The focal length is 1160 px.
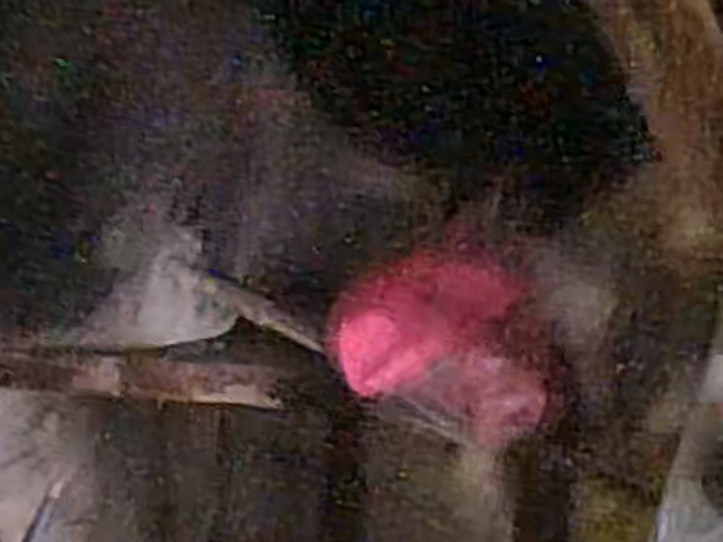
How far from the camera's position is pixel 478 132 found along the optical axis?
1.267 metres

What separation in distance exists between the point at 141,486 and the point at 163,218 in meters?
0.387

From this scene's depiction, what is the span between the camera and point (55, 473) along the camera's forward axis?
193.1cm

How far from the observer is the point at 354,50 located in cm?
126.3

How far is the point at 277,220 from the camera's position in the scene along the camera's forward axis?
1.434 meters

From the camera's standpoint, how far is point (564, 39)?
48.53 inches

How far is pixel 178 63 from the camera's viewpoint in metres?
1.360

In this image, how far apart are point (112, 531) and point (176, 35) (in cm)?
92.7

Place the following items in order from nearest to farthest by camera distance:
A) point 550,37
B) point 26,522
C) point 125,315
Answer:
point 550,37
point 125,315
point 26,522

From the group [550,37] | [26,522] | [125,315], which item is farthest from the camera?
[26,522]

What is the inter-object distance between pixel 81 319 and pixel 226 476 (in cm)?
35.2

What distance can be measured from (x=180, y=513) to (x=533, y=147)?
697 mm

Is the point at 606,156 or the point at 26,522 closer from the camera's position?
the point at 606,156

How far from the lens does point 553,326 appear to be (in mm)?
1277

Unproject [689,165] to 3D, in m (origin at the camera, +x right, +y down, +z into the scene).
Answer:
(0.301, -0.097, 1.094)

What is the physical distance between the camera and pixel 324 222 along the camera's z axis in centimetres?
144.8

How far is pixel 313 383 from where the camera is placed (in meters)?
1.513

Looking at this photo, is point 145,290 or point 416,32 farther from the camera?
point 145,290

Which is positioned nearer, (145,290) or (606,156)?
(606,156)

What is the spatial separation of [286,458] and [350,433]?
0.343 ft

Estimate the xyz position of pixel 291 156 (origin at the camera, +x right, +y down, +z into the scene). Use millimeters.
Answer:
(-85, -138, 1404)

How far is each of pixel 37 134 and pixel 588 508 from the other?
0.750 m

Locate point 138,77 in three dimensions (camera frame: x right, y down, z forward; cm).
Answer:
(-26.9, -23.2, 138.6)
